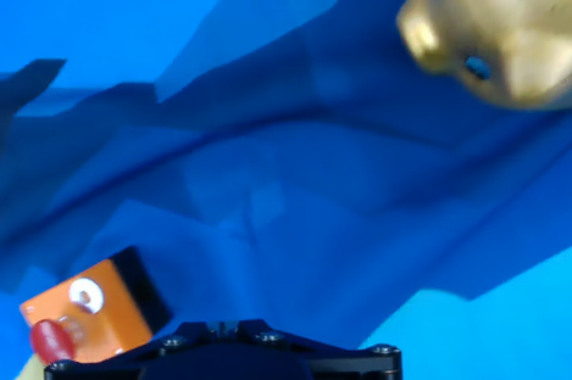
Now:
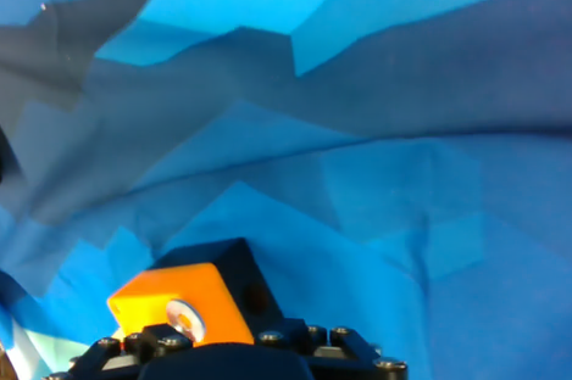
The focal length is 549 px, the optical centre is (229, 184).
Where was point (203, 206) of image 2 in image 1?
[100, 225]
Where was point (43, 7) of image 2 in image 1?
out of view
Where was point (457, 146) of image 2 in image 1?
[258, 138]
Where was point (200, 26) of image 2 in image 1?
[94, 85]
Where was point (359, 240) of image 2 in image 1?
[212, 221]
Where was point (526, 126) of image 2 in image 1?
[286, 112]
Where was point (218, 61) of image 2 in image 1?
[107, 104]
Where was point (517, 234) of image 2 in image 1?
[298, 187]
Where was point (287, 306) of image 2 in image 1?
[169, 296]
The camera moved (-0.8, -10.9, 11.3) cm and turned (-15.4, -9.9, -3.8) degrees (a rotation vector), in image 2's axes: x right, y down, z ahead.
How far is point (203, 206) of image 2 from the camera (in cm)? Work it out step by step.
Same point in image 1: (100, 225)
Lens distortion: small
Corrected for the turn = (100, 225) rotated by (15.4, 9.9, 3.8) degrees = (199, 71)
Shift in y = 71 - 206 = -135 px
Pixels from centre = 71 - 184 = -113 px
Depth = (focal length * move down - pixels from centre * move ahead) / shift = (549 * (-10.9) - (-113) * 11.3) / (-135) = (-5984.1 - (-1276.9)) / (-135) = -4707.2 / (-135) = 34.9 cm
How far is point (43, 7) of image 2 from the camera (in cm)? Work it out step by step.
Same point in image 1: out of view, so can't triangulate
Depth by eye ≈ 36.0 cm
